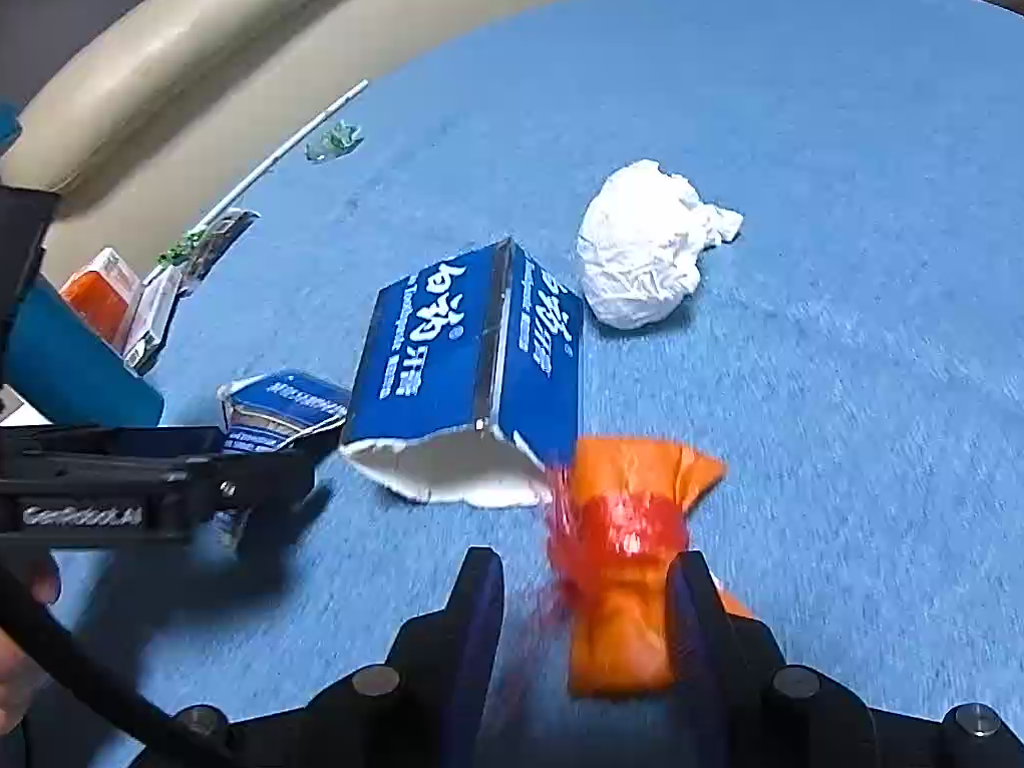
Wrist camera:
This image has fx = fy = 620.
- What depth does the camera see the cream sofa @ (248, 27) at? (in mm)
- ~550 millimeters
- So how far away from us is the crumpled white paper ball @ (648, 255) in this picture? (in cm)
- ~20.9 centimeters
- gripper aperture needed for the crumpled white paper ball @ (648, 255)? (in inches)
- ~1.9 inches
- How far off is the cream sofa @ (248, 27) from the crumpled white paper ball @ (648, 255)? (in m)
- ~0.659 meters
